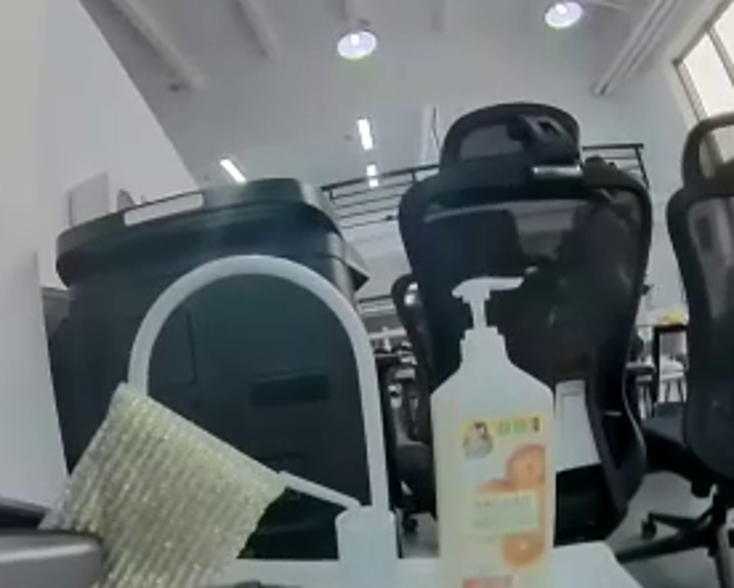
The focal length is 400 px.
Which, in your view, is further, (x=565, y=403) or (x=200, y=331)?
(x=565, y=403)

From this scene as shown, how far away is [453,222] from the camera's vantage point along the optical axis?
71.3 centimetres

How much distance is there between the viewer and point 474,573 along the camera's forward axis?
0.290 m

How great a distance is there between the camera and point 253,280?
2.010ft

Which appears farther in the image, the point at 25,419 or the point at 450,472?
the point at 25,419

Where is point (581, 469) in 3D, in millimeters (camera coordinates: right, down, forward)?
(409, 299, 682)

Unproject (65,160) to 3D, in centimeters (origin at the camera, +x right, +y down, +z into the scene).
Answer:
(-144.9, -75.5, 168.7)

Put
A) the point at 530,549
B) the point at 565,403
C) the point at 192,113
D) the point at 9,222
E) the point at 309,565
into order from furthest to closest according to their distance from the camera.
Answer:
the point at 192,113 → the point at 565,403 → the point at 9,222 → the point at 309,565 → the point at 530,549

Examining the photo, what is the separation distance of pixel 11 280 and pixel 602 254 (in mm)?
1001

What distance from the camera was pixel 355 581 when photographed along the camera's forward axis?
0.308 metres

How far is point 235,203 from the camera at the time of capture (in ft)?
1.895

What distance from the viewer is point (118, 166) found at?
212.0 cm

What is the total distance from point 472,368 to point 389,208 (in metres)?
5.794

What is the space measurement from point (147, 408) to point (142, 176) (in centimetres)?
267.8

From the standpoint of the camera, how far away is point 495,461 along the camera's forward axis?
30.4 cm

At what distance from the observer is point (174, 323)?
0.582 metres

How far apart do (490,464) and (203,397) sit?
0.437m

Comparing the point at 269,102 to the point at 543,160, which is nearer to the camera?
the point at 543,160

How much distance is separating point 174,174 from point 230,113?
3359mm

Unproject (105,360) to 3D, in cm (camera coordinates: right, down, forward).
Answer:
(-42.7, 9.4, 56.5)

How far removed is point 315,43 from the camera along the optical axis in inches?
211.12

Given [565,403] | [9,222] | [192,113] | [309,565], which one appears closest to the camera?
[309,565]

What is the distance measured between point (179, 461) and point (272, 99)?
6384mm
